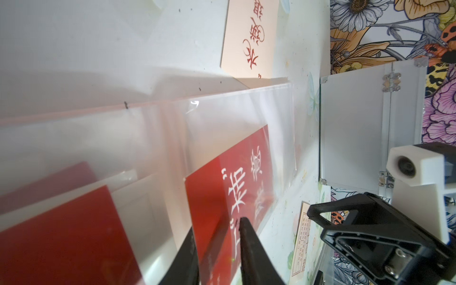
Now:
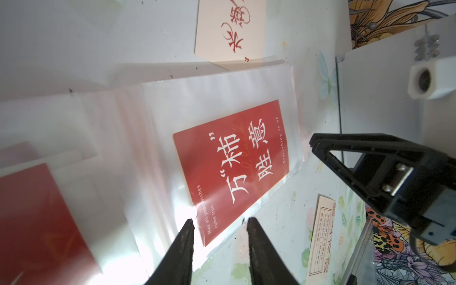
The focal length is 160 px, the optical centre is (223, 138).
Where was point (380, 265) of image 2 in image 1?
[338, 259]
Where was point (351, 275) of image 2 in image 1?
[319, 271]
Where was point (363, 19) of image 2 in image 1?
[340, 47]
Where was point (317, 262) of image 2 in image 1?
[298, 263]
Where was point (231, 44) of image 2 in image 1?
[249, 60]
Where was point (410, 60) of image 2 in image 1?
[377, 92]
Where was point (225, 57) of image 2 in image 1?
[243, 73]
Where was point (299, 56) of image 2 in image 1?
[296, 75]
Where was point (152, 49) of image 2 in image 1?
[186, 60]
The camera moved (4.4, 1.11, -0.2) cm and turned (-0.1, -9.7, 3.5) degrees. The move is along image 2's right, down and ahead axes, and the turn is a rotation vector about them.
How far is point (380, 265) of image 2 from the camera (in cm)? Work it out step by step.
Match in image 1: (338, 259)
Lens distortion: small, but non-square pixels can throw off triangulation
Depth by eye ~ 55.6 cm
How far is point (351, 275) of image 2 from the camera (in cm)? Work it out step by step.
Match in image 1: (319, 271)
Lens distortion: small, but non-square pixels can throw off triangulation
Depth by eye ~ 40.0 cm
